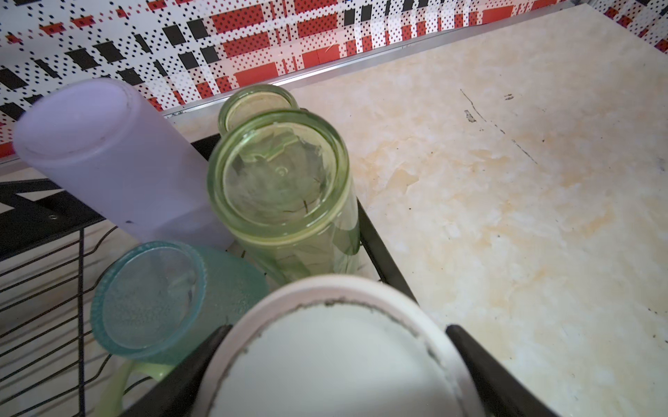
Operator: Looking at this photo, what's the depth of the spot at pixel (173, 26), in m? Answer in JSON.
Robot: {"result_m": 0.303}
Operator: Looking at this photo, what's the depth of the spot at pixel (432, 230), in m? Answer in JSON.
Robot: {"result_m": 0.263}
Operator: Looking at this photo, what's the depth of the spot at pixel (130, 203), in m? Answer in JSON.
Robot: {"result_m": 0.141}
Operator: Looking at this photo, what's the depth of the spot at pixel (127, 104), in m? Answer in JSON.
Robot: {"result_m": 0.129}
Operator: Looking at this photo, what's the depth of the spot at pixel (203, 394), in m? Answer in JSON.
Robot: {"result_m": 0.069}
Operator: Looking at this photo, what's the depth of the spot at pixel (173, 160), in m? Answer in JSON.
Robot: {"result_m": 0.151}
